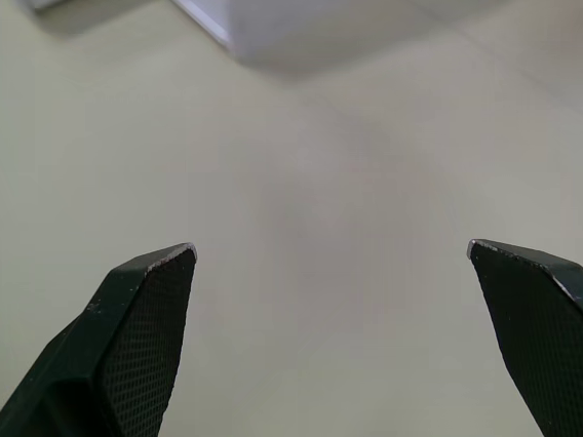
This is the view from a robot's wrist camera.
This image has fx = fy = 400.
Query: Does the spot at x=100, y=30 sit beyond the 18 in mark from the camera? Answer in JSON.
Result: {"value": false}
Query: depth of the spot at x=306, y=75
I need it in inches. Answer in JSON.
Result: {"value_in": 11}
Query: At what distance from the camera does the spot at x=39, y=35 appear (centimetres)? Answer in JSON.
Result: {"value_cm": 28}
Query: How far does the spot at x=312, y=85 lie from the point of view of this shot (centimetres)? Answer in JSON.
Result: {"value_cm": 27}
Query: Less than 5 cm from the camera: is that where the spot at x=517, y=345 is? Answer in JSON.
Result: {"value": false}
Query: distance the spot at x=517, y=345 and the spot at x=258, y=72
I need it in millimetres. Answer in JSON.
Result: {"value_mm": 239}
